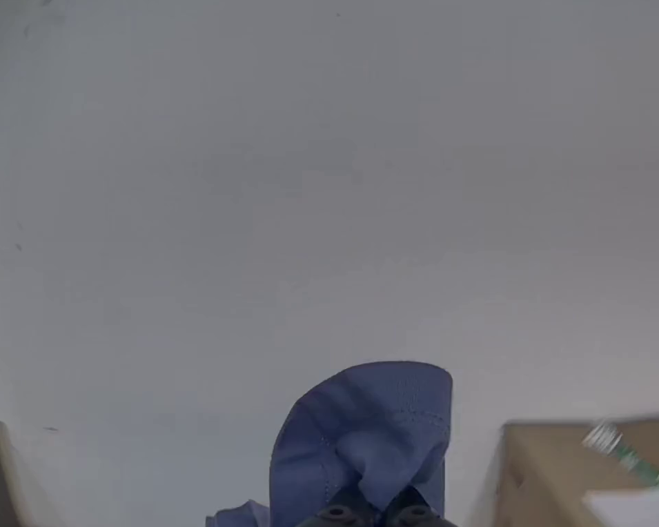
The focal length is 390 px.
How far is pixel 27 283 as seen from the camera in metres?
0.93

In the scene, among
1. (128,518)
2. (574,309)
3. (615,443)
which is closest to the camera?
(615,443)

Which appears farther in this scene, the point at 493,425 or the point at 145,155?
the point at 145,155

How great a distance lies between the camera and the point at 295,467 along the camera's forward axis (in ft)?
0.37

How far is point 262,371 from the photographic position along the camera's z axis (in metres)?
0.83

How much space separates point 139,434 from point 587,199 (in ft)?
4.02

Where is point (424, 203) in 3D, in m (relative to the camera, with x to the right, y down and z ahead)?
(0.196, -0.129, 0.809)

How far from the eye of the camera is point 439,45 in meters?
0.82

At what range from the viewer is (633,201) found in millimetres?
750

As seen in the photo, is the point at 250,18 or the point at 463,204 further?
the point at 250,18

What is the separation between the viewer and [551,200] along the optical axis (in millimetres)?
776

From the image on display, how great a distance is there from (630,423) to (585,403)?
16.4 cm

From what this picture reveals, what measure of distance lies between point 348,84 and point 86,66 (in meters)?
0.77

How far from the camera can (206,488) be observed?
2.735 feet

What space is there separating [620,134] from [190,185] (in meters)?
1.03

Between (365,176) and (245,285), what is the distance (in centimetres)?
34.6

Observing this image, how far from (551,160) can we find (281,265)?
64.5cm

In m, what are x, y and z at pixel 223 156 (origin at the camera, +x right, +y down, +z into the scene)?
(-0.241, -0.245, 0.865)

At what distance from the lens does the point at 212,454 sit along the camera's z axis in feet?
2.74

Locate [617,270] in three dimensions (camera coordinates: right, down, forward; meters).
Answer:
(0.662, -0.008, 0.749)

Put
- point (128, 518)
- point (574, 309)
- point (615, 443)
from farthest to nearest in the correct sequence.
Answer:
point (128, 518), point (574, 309), point (615, 443)

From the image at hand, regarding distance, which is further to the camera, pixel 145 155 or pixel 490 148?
pixel 145 155

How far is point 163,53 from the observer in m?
0.90
